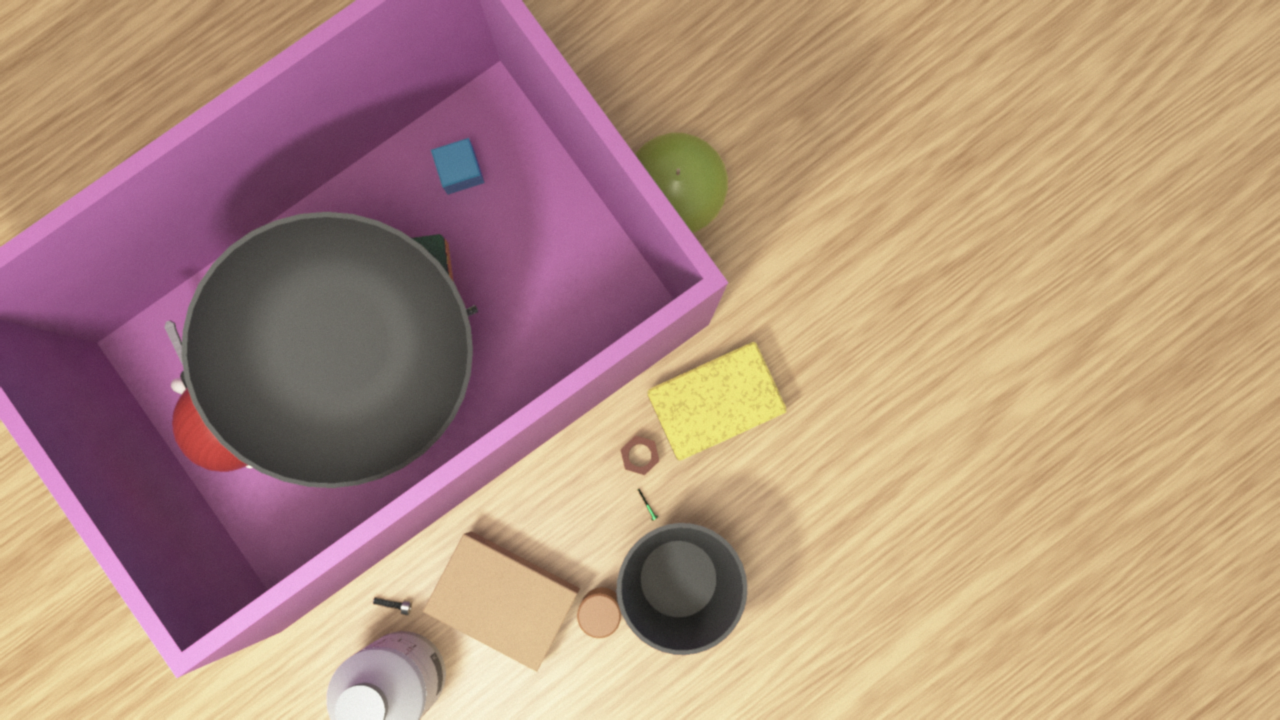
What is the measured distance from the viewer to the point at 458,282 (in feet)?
3.261

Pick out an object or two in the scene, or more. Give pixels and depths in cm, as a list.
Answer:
- bowl (327, 350): 86.2 cm
- sponge (716, 401): 96.1 cm

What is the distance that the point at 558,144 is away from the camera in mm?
1003

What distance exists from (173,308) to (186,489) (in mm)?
136

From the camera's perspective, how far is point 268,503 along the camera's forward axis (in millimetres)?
980

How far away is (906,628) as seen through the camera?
976 mm

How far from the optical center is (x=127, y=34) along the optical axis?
1.013 m

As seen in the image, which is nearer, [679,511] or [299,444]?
[299,444]

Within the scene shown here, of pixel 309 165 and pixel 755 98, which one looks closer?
pixel 309 165

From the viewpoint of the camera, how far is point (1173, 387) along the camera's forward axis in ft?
3.248

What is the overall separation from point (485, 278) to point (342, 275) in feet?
0.524

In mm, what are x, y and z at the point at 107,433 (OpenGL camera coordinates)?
(-346, -48, -883)

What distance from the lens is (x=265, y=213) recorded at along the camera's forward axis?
976mm

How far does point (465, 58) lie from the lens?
3.140ft

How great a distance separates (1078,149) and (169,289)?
675 mm

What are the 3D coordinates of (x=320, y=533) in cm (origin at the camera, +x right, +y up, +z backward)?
(-23.0, -12.5, -97.9)

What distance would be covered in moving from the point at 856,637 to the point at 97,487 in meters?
0.521

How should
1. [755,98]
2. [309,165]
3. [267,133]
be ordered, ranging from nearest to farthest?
[267,133], [309,165], [755,98]
